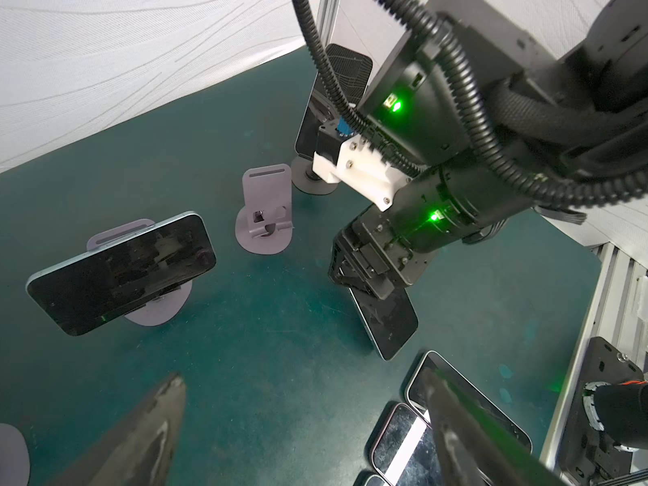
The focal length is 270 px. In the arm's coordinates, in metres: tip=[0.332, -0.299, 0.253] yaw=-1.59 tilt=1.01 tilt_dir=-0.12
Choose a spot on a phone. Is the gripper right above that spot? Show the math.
Phone: at (386, 320)
Going straight down, the gripper lands at: (266, 402)
Offset right in the picture ≈ 0.130 m
Offset up in the picture ≈ 0.074 m
Picture right, in the arm's axes = (cos(yaw), sin(yaw)) = (cos(-1.59), sin(-1.59)) = (-0.019, -1.000)
Picture up, in the arm's axes = (-sin(yaw), cos(yaw)) = (1.000, -0.019)
Move = offset right × picture right + offset up × picture up = 0.130 × (-0.019, -1.000) + 0.074 × (1.000, -0.019) = (0.072, -0.131) m
Target = tip + move = (0.332, -0.299) + (0.072, -0.131) = (0.404, -0.430) m
Length of the move = √(0.072² + (-0.131)²) = 0.149 m
Lined up (within 0.02 m)? 0.149 ≥ 0.02, so no
